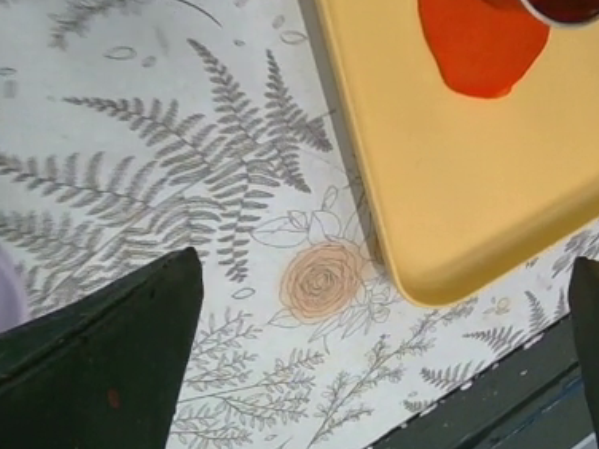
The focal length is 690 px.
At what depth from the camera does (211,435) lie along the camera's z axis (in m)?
0.316

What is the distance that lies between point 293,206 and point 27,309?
0.102 m

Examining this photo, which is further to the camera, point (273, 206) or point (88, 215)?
point (273, 206)

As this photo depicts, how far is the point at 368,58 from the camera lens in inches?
10.21

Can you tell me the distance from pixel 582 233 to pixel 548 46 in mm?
120

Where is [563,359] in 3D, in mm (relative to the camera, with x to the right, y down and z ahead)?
(163, 83, 408)

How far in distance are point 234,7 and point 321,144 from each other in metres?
0.064

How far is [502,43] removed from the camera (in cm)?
28.0

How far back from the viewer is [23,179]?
233 mm

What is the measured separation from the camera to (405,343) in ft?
1.123

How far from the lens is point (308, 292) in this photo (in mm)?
302

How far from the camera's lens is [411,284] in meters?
0.319

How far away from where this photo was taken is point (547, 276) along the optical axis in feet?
1.209

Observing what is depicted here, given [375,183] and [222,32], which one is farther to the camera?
[375,183]

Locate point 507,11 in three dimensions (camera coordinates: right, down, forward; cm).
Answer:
(8.6, -8.8, 27.1)

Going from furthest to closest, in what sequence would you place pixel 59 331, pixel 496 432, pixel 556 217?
pixel 496 432 → pixel 556 217 → pixel 59 331

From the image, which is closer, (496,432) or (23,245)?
(23,245)

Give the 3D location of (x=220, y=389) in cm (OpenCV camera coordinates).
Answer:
(-3.3, 7.1, 30.6)

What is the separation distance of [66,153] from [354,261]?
0.129 meters

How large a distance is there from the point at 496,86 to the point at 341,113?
73mm

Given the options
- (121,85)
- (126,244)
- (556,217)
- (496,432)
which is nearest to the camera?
(121,85)

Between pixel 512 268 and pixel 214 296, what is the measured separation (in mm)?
146

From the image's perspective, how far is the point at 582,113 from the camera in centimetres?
32.1
